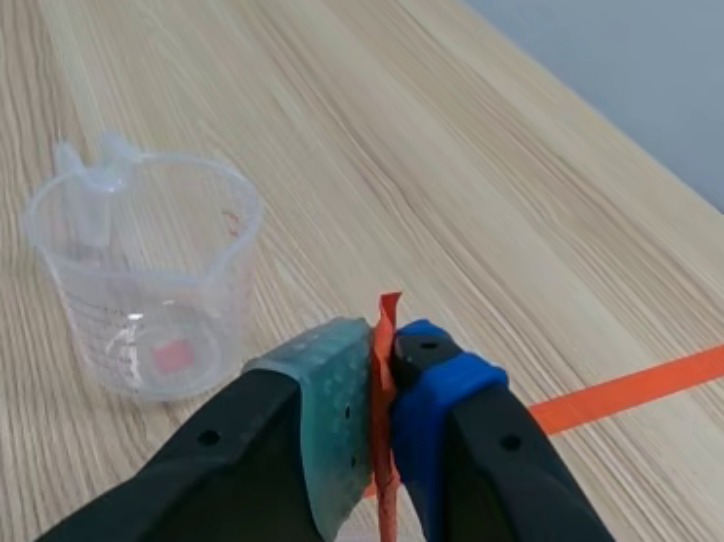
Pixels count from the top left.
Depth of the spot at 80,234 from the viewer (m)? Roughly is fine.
Around 0.37m

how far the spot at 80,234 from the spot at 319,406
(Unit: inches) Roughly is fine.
Around 12in

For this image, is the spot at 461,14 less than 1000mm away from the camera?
Yes

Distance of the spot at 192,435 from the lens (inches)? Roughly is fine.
Around 3in

